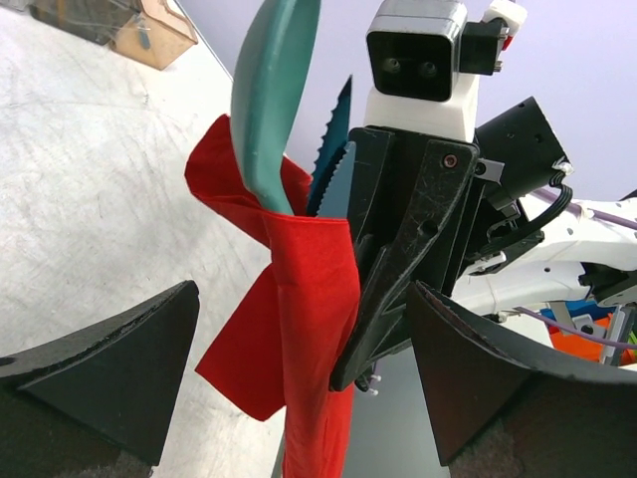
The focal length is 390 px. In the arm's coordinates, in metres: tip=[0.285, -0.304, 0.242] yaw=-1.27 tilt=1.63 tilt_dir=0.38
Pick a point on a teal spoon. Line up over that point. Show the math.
Teal spoon: at (275, 55)
Spot straight below the gripper: (281, 298)
Offset right in the image ≈ -0.076 m
Offset up in the image ≈ -0.022 m (measured parallel to the ground, though from here the point appears above the landing spot)
Image right, in the arm's axes = (cos(yaw), sin(yaw)) = (cos(-1.27), sin(-1.27)) = (0.296, -0.955)
Image up, in the arm's axes = (-sin(yaw), cos(yaw)) = (0.955, 0.296)
Move = offset right × image right + offset up × image up = -0.076 × (0.296, -0.955) + (-0.022) × (0.955, 0.296) = (-0.044, 0.066) m
Goal = tip + move = (0.285, -0.304) + (-0.044, 0.066) = (0.241, -0.238) m
Length of the move = √((-0.044)² + 0.066²) = 0.079 m
Lined up before moving (within 0.02 m)? 0.079 ≥ 0.02, so no
